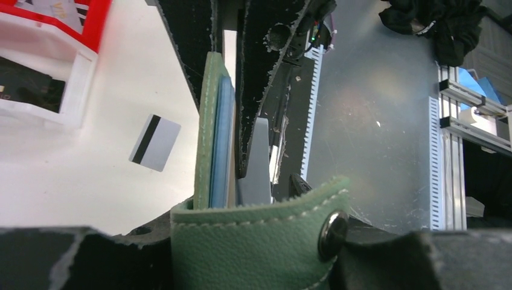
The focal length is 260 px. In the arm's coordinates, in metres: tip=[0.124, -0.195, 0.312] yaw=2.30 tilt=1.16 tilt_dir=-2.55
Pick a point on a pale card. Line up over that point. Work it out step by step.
Pale card: pixel (155, 143)
Spot straight below the gripper: (200, 201)
Gap right in the picture ≈ -0.077 m
Gap up in the picture ≈ 0.091 m
Picture right, in the arm's axes = (cos(yaw), sin(yaw)) = (cos(2.30), sin(2.30)) = (-0.666, 0.746)
Picture up, in the arm's axes = (-sin(yaw), cos(yaw)) = (-0.746, -0.666)
Move = gap right × picture right + gap up × picture up = -0.077 × (-0.666, 0.746) + 0.091 × (-0.746, -0.666) = (-0.017, -0.118) m
New position = tip + move = (0.124, -0.195) + (-0.017, -0.118) = (0.107, -0.313) m
Length of the move = √((-0.017)² + (-0.118)²) = 0.119 m
Lined up to begin with (within 0.02 m)? 0.119 ≥ 0.02, so no
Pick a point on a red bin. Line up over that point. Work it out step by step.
Red bin: pixel (91, 25)
Spot straight below the gripper: (200, 201)
Gap right in the picture ≈ -0.180 m
Gap up in the picture ≈ 0.253 m
Picture right, in the arm's axes = (cos(yaw), sin(yaw)) = (cos(2.30), sin(2.30)) = (-0.666, 0.746)
Picture up, in the arm's axes = (-sin(yaw), cos(yaw)) = (-0.746, -0.666)
Move = gap right × picture right + gap up × picture up = -0.180 × (-0.666, 0.746) + 0.253 × (-0.746, -0.666) = (-0.069, -0.303) m
New position = tip + move = (0.124, -0.195) + (-0.069, -0.303) = (0.055, -0.498) m
Length of the move = √((-0.069)² + (-0.303)²) = 0.311 m
Lined up to begin with (within 0.02 m)? 0.311 ≥ 0.02, so no
